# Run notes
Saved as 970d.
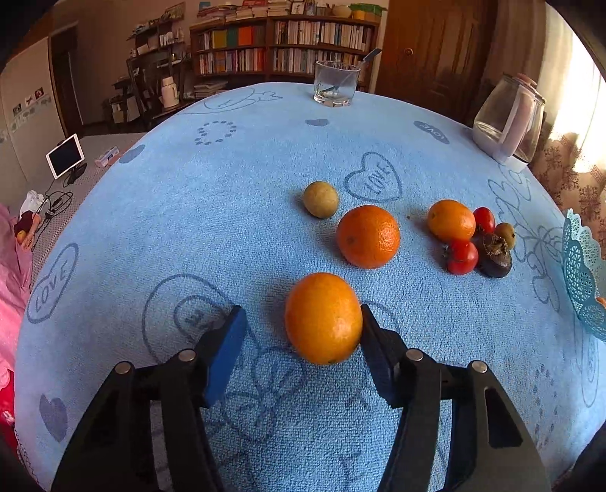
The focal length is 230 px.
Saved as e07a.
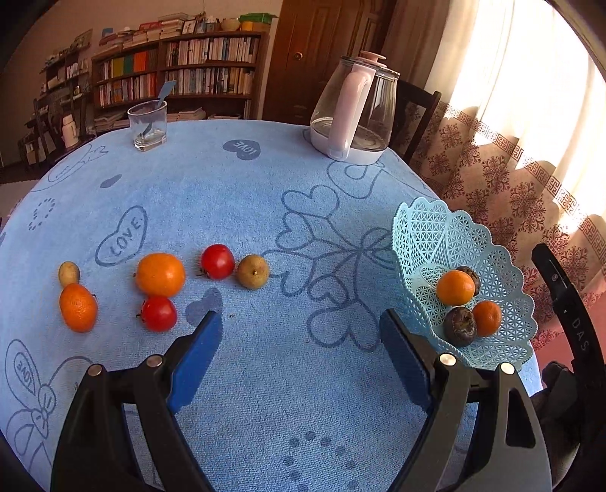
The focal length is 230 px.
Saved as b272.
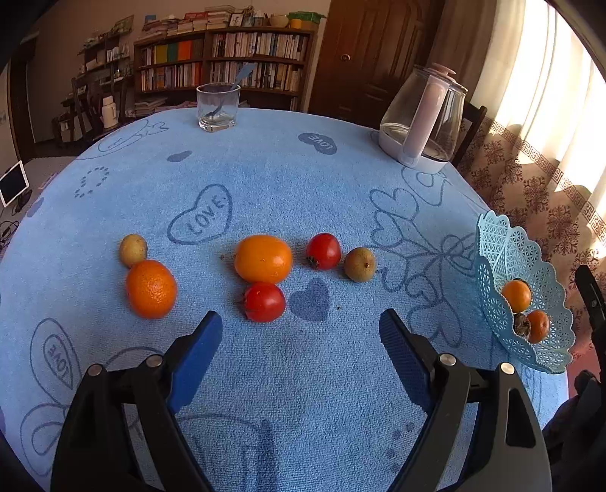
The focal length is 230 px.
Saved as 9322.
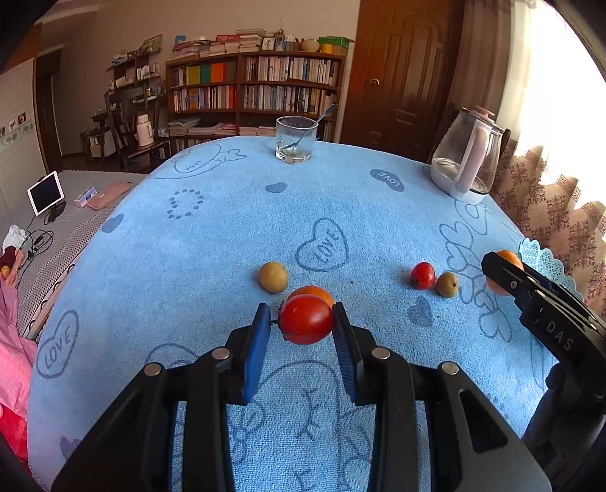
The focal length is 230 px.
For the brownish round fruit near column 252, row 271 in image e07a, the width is 2.6 cm.
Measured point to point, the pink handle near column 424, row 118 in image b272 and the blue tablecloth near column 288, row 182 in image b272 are 22.1 cm apart.
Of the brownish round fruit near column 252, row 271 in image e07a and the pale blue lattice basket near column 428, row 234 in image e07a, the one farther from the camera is the pale blue lattice basket.
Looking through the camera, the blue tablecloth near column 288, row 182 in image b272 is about 25.8 cm away.
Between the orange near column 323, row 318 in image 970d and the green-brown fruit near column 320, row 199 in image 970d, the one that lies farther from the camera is the green-brown fruit.
